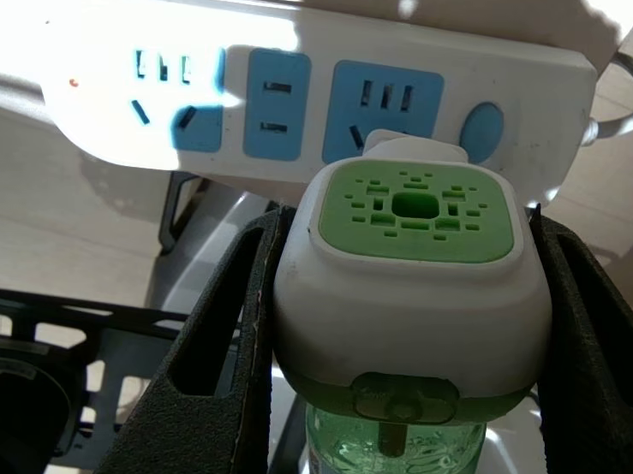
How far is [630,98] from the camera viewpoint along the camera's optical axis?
3.113 feet

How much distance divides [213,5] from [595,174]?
101.1 cm

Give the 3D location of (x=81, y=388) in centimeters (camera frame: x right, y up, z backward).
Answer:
(-17.9, -11.7, -43.7)

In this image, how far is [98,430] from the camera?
45.1cm

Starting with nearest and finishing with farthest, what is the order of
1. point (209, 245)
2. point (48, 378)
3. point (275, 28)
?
point (275, 28)
point (48, 378)
point (209, 245)

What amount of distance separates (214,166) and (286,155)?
2.8 centimetres

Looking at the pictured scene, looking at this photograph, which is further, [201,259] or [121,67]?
[201,259]

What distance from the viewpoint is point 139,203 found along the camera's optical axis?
1.083 m

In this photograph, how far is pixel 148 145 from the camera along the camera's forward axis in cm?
21.1

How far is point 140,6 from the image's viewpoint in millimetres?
186

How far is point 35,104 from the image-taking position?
20.7cm

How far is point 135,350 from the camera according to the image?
42.6 cm

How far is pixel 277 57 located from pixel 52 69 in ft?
0.255

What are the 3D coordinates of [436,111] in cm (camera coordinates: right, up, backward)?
(4.2, 4.3, -19.1)

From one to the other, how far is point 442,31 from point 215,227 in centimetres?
65.3

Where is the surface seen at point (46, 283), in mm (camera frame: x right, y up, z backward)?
(-547, -96, -1173)

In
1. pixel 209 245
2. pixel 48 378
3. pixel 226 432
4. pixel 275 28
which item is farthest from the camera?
pixel 209 245

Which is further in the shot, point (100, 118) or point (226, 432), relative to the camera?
point (100, 118)

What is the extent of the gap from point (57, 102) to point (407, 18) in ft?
0.414

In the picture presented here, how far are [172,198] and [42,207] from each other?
1.250 feet

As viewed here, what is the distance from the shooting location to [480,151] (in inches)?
7.76

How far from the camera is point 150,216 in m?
1.098
